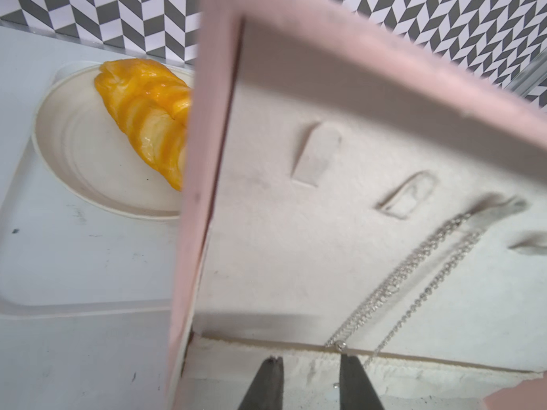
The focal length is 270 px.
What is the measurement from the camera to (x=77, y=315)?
0.675ft

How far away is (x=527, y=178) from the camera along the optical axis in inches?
2.60

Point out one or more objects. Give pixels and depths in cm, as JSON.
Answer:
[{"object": "white tray", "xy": [54, 281], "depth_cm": 21.1}]

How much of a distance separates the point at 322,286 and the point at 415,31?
49.8 centimetres

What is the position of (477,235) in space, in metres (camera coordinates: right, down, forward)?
(0.065, 0.009, 0.082)

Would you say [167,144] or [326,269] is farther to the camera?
[167,144]

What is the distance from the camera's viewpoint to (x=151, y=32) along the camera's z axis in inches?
14.66

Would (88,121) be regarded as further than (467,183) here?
Yes

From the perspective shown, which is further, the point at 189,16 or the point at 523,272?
the point at 189,16

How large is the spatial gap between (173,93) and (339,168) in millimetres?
262

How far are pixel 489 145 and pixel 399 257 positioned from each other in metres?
0.04

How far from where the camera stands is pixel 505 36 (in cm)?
47.4

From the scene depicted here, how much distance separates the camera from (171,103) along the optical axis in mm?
270

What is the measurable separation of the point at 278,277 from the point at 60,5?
1.427ft

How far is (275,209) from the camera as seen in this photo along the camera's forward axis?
74 mm

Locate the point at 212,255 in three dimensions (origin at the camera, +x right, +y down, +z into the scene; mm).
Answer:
(-19, 15, 85)

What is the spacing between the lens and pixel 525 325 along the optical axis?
126mm

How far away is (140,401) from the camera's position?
0.19m
